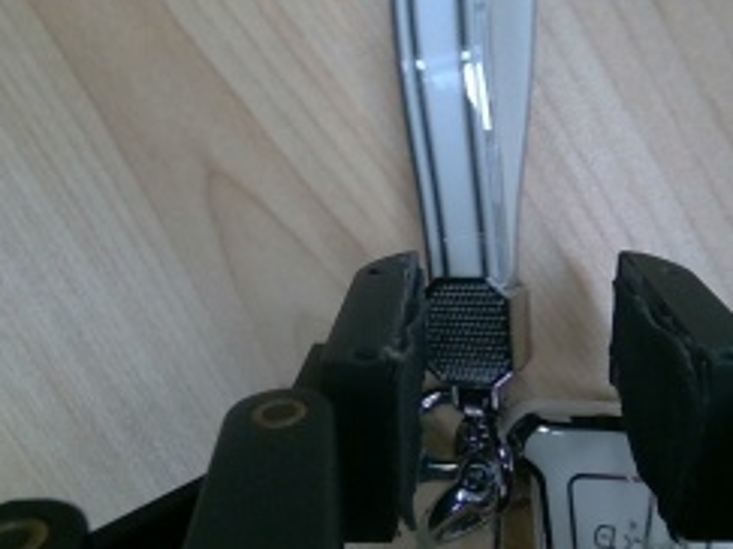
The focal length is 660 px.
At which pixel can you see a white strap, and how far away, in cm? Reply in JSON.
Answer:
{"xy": [472, 76], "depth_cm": 11.0}

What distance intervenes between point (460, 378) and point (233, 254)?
0.05 metres

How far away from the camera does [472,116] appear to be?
108mm

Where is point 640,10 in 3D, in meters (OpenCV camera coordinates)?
(0.050, -0.049, 0.114)

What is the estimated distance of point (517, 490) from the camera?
0.10 meters

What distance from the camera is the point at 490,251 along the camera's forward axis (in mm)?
93

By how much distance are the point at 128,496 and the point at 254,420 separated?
70mm

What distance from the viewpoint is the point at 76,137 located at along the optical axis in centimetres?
12.6

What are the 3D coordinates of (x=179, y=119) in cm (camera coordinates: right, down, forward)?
(-3.3, -2.8, 12.4)

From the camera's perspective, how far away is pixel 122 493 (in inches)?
4.98

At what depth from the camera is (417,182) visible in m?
0.12

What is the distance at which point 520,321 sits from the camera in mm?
94

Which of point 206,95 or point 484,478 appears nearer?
point 484,478

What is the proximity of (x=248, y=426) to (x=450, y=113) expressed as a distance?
0.07 meters

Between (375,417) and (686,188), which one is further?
(686,188)

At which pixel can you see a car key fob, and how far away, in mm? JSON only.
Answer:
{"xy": [613, 544], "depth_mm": 101}

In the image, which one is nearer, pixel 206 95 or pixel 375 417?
pixel 375 417

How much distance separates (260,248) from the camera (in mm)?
123
